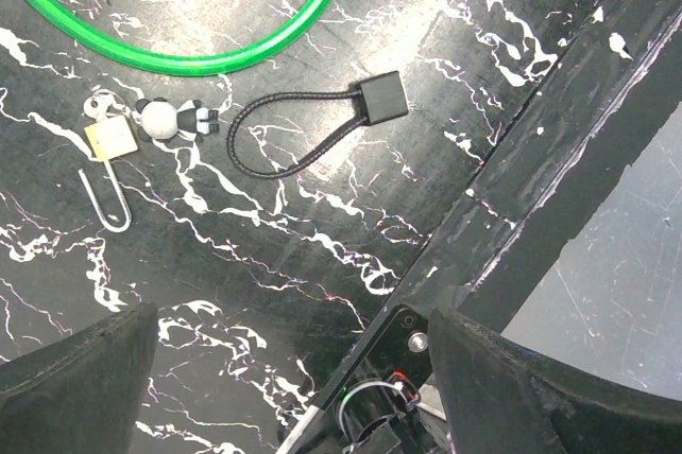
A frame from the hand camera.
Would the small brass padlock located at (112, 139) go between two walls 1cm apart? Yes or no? No.
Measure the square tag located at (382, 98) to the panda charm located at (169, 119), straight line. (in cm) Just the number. 15.5
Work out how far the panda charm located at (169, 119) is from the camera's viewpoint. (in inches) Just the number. 12.7
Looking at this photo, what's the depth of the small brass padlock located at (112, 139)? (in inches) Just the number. 12.8
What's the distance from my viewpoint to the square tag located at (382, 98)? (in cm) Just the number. 33.9
